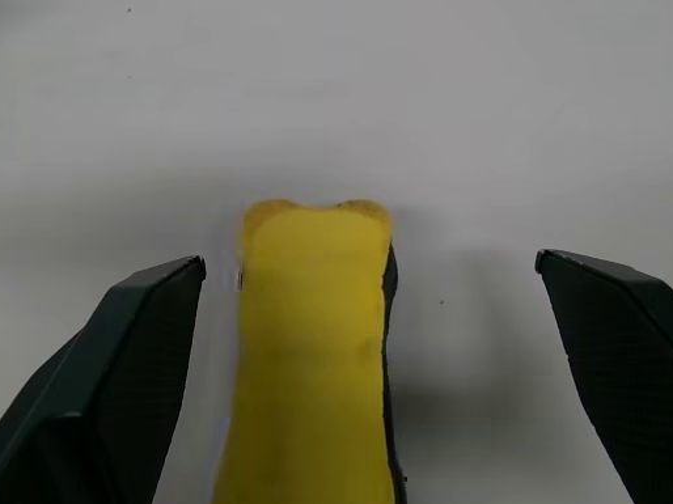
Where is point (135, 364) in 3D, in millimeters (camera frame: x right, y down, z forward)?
(-27, 15, 70)

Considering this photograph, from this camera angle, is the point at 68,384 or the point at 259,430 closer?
the point at 68,384

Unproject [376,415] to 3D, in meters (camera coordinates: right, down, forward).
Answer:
(0.008, 0.032, 0.103)

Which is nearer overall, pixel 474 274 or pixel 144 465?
pixel 144 465

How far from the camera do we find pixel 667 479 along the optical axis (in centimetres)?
7.1

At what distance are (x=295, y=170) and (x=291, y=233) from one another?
0.038m

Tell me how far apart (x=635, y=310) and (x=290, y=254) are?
0.064m

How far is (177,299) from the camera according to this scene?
0.284 ft

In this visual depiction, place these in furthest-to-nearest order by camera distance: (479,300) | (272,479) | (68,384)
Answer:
1. (479,300)
2. (272,479)
3. (68,384)

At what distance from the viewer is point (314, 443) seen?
9.2cm

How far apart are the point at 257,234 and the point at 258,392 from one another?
3.4 centimetres

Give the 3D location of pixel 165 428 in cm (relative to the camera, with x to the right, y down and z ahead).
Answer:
(-2.8, 2.8, 8.3)

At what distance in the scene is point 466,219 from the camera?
13.5cm

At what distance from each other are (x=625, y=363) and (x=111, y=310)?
0.075 metres

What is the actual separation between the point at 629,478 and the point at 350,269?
5.9 cm

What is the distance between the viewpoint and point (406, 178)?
0.142 m

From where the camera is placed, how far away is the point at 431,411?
0.115 meters

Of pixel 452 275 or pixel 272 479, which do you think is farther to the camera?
pixel 452 275

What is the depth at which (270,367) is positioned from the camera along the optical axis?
0.101 meters

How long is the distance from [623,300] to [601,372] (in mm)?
14

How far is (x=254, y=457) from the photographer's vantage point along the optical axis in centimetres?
9.2

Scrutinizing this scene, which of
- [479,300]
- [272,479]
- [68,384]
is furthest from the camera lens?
[479,300]

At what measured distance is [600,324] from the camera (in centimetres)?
8.4
